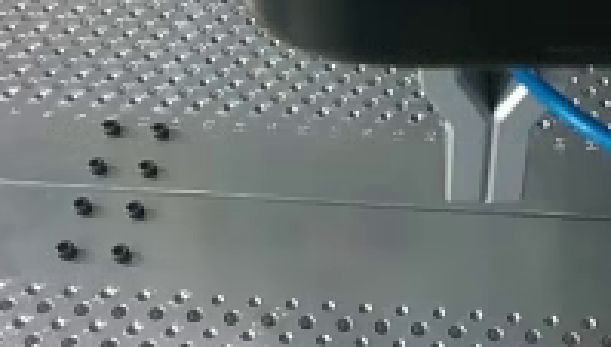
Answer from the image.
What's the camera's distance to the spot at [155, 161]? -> 22.7in
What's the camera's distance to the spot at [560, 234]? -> 20.5in
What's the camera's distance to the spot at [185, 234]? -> 21.3in
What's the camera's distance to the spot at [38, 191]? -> 22.4in
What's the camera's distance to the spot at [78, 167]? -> 22.8in
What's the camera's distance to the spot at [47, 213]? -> 22.0in
